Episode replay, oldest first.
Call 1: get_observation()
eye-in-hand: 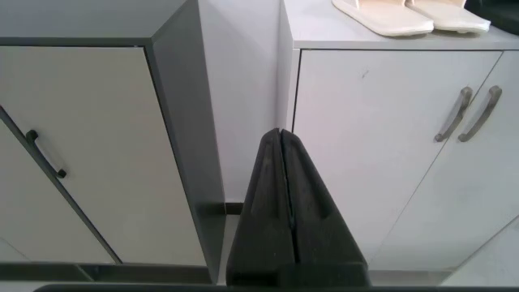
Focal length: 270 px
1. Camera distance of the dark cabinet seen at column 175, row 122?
383 mm from the camera.
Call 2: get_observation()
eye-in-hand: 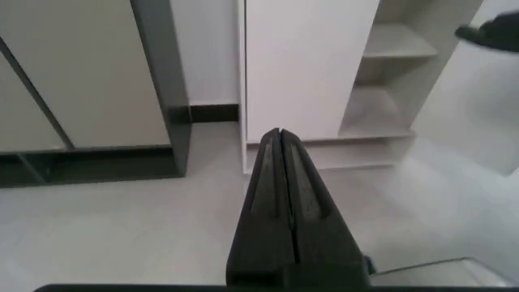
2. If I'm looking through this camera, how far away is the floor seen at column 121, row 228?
Looks like 623 mm.
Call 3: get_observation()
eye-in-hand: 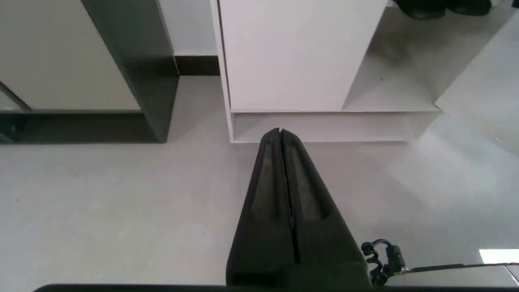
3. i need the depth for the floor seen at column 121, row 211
It's about 564 mm away.
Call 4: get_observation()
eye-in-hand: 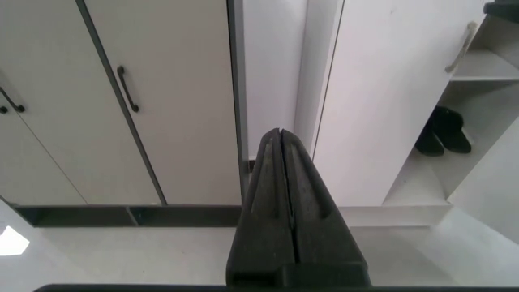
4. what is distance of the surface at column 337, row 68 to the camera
The camera is 473 mm from the surface at column 337, row 68.
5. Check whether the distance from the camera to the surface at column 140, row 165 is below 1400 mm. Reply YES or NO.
YES.
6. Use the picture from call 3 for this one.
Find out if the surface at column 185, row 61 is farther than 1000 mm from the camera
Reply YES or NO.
NO.
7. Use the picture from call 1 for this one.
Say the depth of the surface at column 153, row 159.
That's 409 mm.
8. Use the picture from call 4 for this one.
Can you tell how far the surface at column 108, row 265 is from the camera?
The camera is 789 mm from the surface at column 108, row 265.
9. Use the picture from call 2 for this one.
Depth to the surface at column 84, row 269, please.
The surface at column 84, row 269 sits about 561 mm away.
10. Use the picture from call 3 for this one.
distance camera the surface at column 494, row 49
Its depth is about 417 mm.
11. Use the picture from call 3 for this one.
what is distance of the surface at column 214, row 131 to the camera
The depth is 668 mm.
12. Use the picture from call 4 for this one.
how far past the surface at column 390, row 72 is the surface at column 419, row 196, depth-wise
Depth difference is 325 mm.
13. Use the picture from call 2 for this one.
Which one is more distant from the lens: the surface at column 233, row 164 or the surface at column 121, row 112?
Looks like the surface at column 233, row 164.
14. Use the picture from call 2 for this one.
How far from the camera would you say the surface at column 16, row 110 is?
The surface at column 16, row 110 sits about 525 mm away.
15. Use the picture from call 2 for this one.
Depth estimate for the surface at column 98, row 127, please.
It's about 567 mm away.
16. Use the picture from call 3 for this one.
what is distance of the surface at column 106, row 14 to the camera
Its depth is about 387 mm.
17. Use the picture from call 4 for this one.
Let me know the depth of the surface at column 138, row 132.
About 581 mm from the camera.
